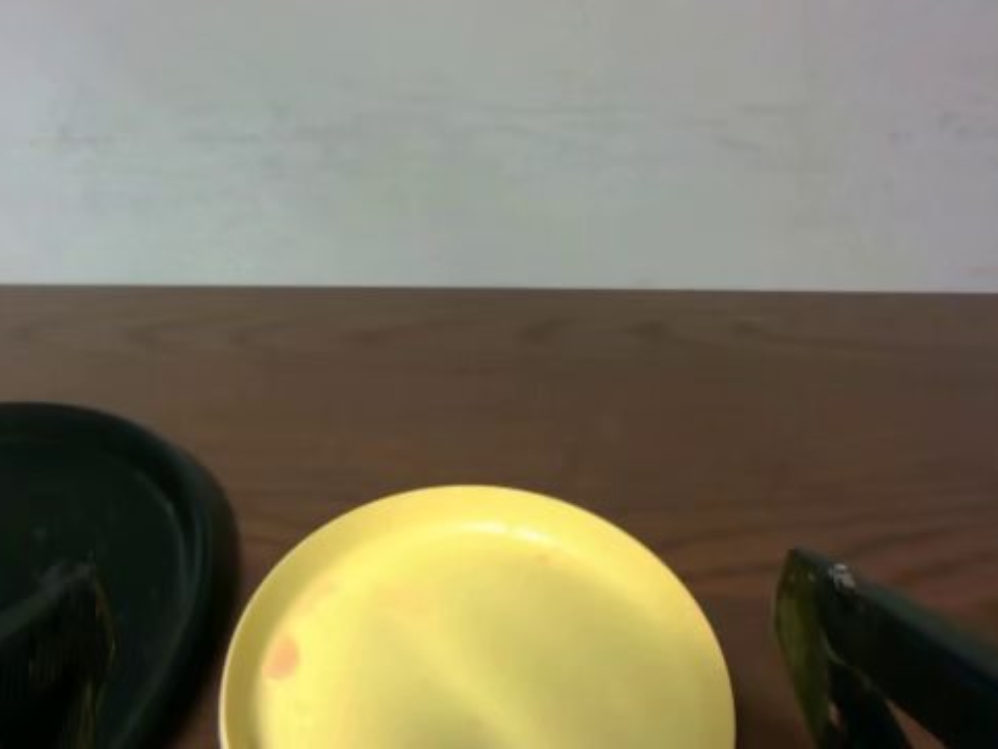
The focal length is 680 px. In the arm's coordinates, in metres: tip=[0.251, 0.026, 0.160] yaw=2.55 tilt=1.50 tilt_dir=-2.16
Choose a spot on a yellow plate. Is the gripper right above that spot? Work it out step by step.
Yellow plate: at (466, 623)
Spot straight below the gripper: below the image
Offset right in the image ≈ 0.010 m
Offset up in the image ≈ 0.141 m
Image right, in the arm's axes = (cos(yaw), sin(yaw)) = (cos(2.55), sin(2.55)) = (-0.830, 0.558)
Image up, in the arm's axes = (-sin(yaw), cos(yaw)) = (-0.558, -0.830)
Move = offset right · image right + offset up · image up = 0.010 · (-0.830, 0.558) + 0.141 · (-0.558, -0.830) = (-0.087, -0.111) m
Target = tip + move = (0.251, 0.026) + (-0.087, -0.111) = (0.164, -0.085) m
Distance to move = √((-0.087)² + (-0.111)²) = 0.141 m
Lined up (within 0.02 m)? 0.141 ≥ 0.02, so no
